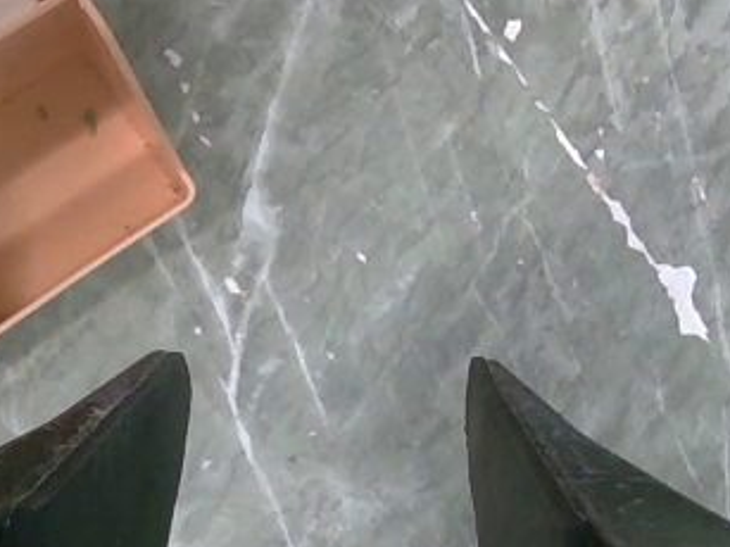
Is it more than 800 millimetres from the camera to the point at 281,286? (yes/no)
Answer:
No.
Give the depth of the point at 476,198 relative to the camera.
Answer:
35.8 centimetres.
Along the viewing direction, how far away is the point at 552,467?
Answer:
9.6 centimetres.
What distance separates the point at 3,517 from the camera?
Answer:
8.1 centimetres.
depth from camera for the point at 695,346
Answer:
38.8 centimetres.
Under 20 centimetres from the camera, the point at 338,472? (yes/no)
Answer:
No.
